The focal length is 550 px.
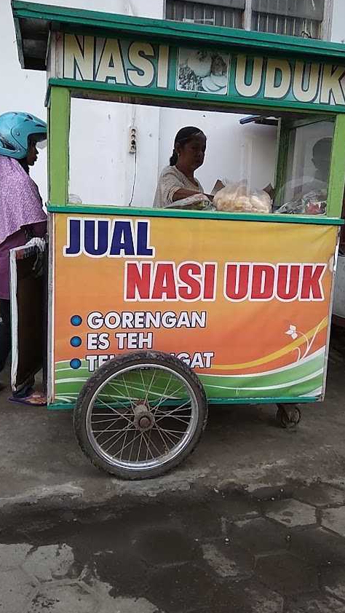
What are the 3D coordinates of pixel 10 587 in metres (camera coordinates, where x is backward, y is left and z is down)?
(-2.08, 0.61, 1.06)

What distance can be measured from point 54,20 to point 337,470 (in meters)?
2.68

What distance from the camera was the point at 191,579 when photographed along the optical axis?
216cm

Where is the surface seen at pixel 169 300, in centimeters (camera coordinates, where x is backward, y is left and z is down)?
(-279, 2, -3)

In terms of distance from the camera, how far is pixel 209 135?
5.36 meters

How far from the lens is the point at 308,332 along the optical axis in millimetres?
3032

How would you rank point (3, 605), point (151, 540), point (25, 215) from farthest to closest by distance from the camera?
1. point (25, 215)
2. point (151, 540)
3. point (3, 605)

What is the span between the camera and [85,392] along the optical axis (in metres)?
2.65

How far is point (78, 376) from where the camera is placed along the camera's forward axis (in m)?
2.79

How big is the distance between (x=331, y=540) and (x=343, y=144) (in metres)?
1.94

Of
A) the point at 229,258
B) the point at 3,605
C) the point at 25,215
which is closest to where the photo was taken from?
the point at 3,605

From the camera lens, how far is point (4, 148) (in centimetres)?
336

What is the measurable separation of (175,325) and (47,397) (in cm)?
76

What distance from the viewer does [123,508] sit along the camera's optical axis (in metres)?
2.60

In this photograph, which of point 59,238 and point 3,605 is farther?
point 59,238

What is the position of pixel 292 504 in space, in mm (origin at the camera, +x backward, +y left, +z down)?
(-2700, -592, 971)

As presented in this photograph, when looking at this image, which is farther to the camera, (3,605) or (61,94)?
(61,94)

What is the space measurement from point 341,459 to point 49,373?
1749 millimetres

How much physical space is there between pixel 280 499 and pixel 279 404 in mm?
821

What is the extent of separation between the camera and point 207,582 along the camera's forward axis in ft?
7.05

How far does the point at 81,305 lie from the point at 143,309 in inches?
12.2

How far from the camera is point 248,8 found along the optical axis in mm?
5541

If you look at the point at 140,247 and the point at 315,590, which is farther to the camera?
the point at 140,247
